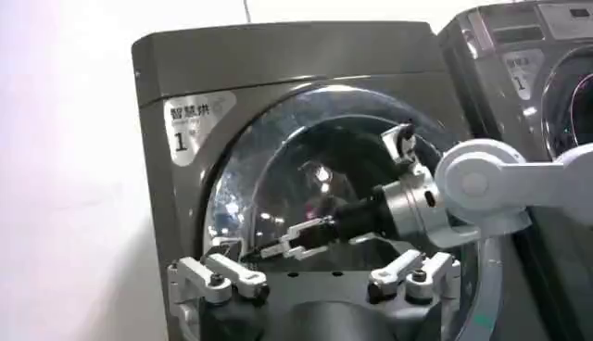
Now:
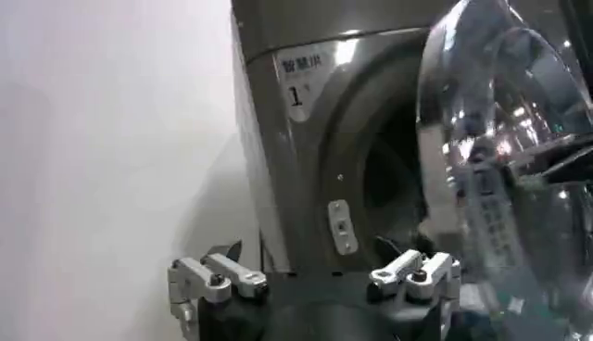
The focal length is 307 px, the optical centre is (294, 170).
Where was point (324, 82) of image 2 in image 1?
[211, 128]
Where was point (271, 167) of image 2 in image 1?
[155, 209]
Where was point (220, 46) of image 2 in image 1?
hidden
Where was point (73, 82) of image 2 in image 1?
[15, 119]
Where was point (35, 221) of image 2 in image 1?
out of view
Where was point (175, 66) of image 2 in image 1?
[124, 107]
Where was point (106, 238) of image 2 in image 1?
[30, 282]
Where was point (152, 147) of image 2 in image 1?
[92, 186]
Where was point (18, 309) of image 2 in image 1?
out of view
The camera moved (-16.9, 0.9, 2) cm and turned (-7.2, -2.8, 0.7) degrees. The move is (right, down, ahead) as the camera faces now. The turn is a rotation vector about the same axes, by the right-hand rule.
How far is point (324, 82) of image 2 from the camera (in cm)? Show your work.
Same point in image 1: (211, 128)
Lens distortion: small
With the camera's turn undone = (211, 128) rotated by (7.2, 2.8, -0.7) degrees = (224, 90)
Disparity in x = 224 − 324 = -100 px
Pixels from centre = 224 − 294 = -70 px
Depth = (focal length × move right − pixels from centre × move ahead) / disparity = (307 × (-16.9) − (-70) × 2) / (-100) = (-5188.3 − (-140)) / (-100) = -5048.3 / (-100) = 50.5 cm
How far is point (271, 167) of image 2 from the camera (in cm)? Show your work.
Same point in image 1: (155, 209)
Lens distortion: small
With the camera's turn undone = (155, 209) rotated by (7.2, 2.8, -0.7) degrees = (174, 171)
Disparity in x = 174 − 271 = -97 px
Pixels from centre = 174 − 294 = -120 px
Depth = (focal length × move right − pixels from centre × move ahead) / disparity = (307 × (-16.9) − (-120) × 2) / (-97) = (-5188.3 − (-240)) / (-97) = -4948.3 / (-97) = 51.0 cm
